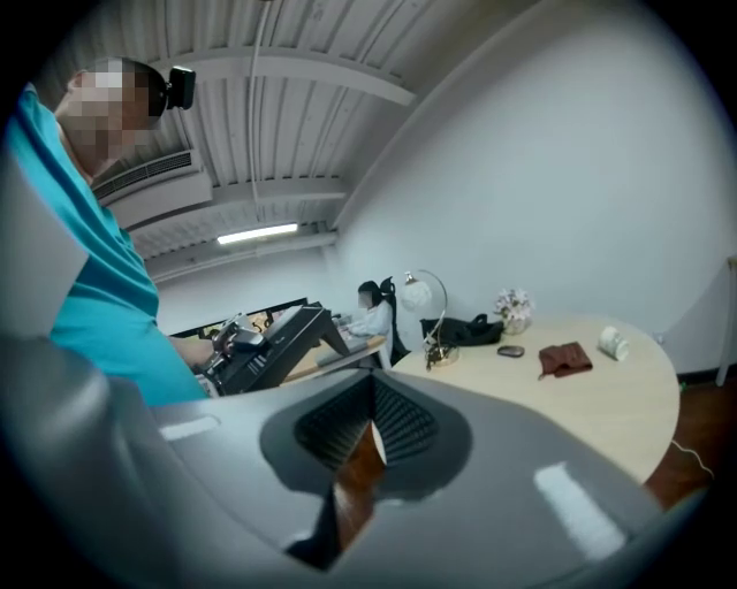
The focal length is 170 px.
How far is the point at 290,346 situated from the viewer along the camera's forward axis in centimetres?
22.7

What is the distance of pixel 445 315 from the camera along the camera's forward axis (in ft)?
5.656

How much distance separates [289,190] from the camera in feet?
6.817

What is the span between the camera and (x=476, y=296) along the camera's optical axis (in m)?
1.375

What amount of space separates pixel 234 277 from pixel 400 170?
3609 mm

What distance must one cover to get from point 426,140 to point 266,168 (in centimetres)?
190.1

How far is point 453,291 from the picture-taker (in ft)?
5.170

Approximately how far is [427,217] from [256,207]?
6.965ft

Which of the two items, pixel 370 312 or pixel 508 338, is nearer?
pixel 508 338

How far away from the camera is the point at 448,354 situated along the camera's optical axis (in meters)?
0.656

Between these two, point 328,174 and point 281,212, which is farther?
point 281,212

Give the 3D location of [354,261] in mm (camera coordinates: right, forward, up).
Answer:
(-286, 3098, 528)

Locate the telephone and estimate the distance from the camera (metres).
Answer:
(511, 351), 0.496 metres

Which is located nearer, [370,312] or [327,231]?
[370,312]

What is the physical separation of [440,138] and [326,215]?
113.84 inches

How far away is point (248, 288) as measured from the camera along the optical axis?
3.210 metres

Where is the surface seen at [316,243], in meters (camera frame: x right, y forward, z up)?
(-1.104, 3.418, 0.979)

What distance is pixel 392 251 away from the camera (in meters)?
2.185
